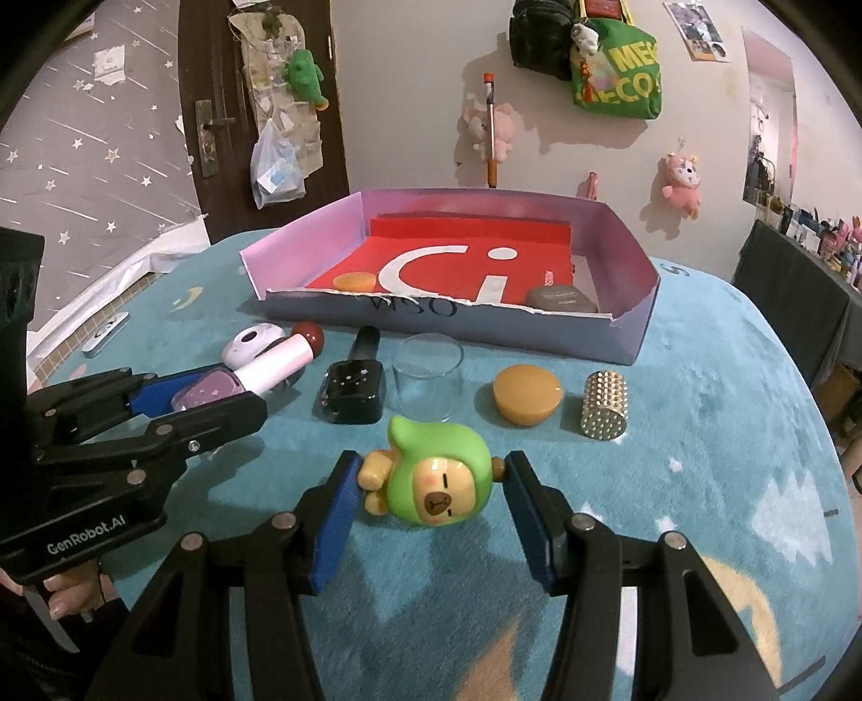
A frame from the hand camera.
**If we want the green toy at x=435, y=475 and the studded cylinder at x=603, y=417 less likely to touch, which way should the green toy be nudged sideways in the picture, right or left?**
Left.

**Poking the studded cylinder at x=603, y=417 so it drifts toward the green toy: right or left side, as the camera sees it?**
Right.

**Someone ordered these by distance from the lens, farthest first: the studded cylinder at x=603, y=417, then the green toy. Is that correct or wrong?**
Correct.

